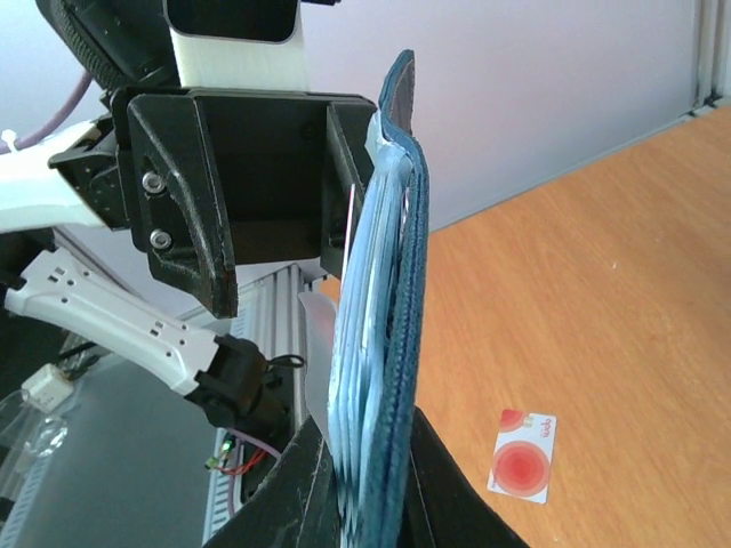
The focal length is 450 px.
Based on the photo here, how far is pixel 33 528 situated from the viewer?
0.646 metres

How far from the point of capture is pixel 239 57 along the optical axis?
0.160 m

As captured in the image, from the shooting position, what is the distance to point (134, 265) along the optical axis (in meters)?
0.771

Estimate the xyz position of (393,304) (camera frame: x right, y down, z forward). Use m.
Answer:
(0.005, 0.005, 0.069)

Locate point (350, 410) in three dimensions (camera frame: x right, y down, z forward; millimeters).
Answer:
(-2, 20, 65)

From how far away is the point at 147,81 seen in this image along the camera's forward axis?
0.213 meters

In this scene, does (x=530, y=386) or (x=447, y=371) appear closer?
(x=530, y=386)

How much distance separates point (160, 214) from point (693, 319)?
514 millimetres

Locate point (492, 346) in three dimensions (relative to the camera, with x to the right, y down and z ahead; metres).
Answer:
(0.155, 0.090, 0.534)

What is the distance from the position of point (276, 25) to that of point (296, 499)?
0.153 metres

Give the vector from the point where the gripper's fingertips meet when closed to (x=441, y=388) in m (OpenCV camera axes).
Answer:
(0.092, 0.104, 0.431)

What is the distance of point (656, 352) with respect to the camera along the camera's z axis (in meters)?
0.450

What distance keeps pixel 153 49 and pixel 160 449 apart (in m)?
0.603

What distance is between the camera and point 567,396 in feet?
1.500

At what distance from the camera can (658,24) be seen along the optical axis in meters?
0.633

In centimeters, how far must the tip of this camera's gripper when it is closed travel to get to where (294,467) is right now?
3.2

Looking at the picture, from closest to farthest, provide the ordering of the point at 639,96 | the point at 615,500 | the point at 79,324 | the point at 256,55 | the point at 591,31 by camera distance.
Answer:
the point at 256,55
the point at 615,500
the point at 79,324
the point at 591,31
the point at 639,96

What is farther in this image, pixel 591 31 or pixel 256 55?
pixel 591 31

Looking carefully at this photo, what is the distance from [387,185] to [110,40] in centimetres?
19.4

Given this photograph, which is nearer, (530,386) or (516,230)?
(530,386)

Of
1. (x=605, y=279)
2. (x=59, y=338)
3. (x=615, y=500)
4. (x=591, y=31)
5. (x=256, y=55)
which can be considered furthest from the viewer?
(x=59, y=338)

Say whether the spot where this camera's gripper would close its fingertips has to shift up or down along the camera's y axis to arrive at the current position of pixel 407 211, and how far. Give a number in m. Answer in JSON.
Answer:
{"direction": "up", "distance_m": 0.044}

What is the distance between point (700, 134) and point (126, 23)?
727 mm

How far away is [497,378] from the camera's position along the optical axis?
504 millimetres

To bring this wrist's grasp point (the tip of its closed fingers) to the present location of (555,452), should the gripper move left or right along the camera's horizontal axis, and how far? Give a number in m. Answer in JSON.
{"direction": "right", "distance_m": 0.184}

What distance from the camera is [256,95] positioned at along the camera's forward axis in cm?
15.9

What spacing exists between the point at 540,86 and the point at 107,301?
2.115 ft
